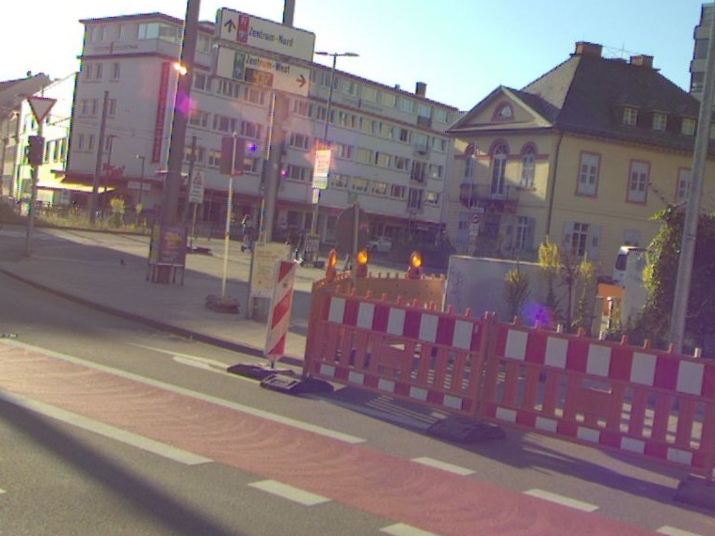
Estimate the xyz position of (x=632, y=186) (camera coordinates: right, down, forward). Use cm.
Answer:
(1701, -486, 5671)

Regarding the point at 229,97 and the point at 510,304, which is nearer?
the point at 510,304

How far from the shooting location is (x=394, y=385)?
9.30 metres

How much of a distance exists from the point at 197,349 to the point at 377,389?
149 inches

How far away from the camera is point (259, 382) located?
1020cm

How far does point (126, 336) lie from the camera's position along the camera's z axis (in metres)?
12.8

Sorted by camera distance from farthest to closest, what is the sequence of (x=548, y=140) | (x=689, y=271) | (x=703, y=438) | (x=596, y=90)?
1. (x=596, y=90)
2. (x=548, y=140)
3. (x=689, y=271)
4. (x=703, y=438)

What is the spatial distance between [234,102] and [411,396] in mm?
71437

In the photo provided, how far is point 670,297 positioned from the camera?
13416 millimetres

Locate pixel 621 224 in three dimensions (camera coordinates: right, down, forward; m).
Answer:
(16.33, -2.59, 56.69)

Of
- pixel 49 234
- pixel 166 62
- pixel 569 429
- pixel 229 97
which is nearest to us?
pixel 569 429

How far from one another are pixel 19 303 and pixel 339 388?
22.9 feet

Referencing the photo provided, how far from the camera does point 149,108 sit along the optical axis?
71728 mm

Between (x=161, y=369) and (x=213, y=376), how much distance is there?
586mm

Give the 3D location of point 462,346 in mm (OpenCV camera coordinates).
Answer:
(1010, 717, 8838)

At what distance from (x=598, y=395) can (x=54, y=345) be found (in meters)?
6.54

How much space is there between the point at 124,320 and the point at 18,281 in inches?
196

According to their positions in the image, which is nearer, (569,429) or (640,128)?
(569,429)

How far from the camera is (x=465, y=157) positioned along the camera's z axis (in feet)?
203

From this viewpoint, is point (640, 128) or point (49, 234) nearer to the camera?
point (49, 234)

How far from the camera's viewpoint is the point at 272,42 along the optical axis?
14902 mm

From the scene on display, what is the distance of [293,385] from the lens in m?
9.76

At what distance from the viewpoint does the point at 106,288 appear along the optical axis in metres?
18.5
